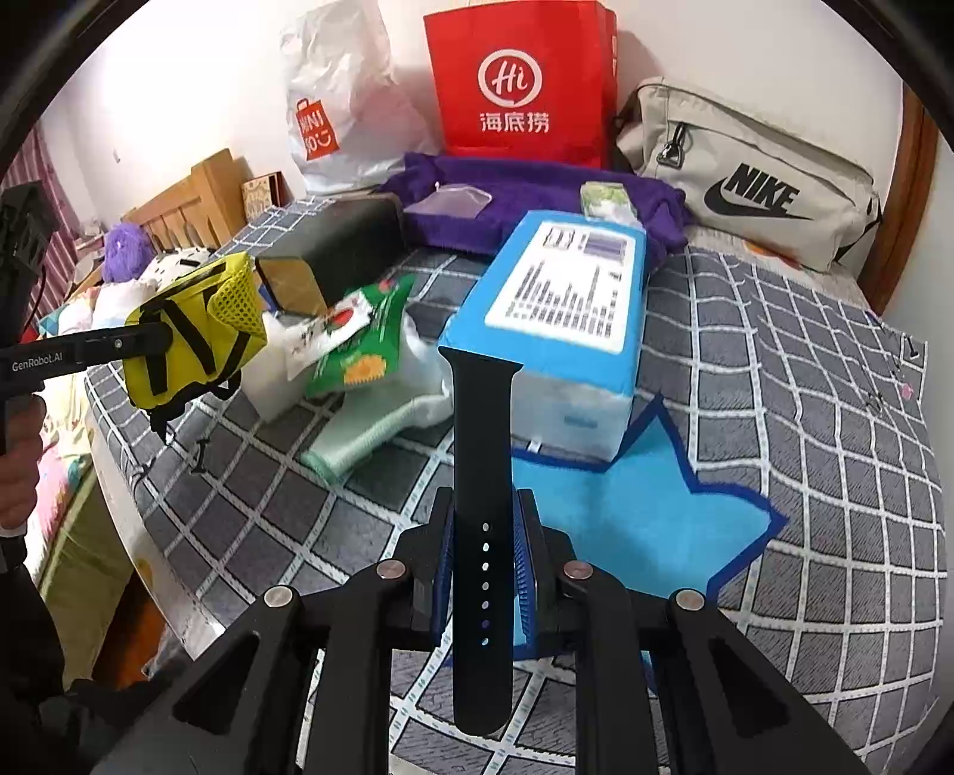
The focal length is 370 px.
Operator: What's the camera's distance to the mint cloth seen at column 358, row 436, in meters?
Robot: 0.166 m.
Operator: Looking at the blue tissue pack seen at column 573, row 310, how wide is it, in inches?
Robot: 3.4 in.
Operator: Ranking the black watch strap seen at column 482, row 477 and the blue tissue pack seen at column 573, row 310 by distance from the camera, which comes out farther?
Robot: The blue tissue pack.
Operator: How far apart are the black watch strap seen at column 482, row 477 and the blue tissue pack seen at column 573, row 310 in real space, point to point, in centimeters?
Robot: 9.5 cm.
